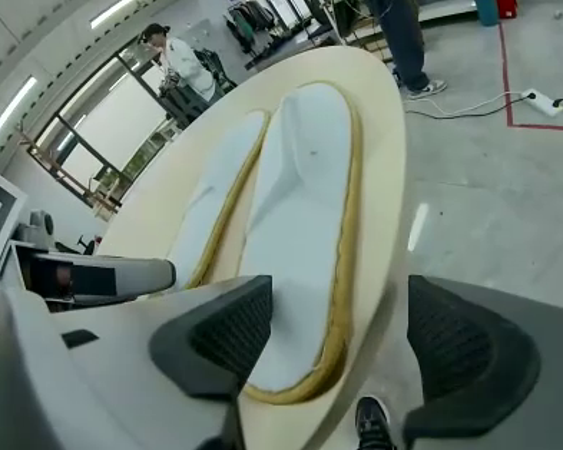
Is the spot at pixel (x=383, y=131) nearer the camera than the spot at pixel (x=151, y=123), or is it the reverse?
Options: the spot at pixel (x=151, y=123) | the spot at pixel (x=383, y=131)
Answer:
the spot at pixel (x=383, y=131)
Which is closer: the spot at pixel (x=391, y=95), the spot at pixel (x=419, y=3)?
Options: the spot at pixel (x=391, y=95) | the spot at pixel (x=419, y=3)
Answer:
the spot at pixel (x=391, y=95)
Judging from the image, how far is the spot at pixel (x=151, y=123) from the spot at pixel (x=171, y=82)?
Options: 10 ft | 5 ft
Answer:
10 ft
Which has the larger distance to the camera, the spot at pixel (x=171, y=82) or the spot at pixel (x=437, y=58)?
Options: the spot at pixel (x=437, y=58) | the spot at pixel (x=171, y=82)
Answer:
the spot at pixel (x=171, y=82)
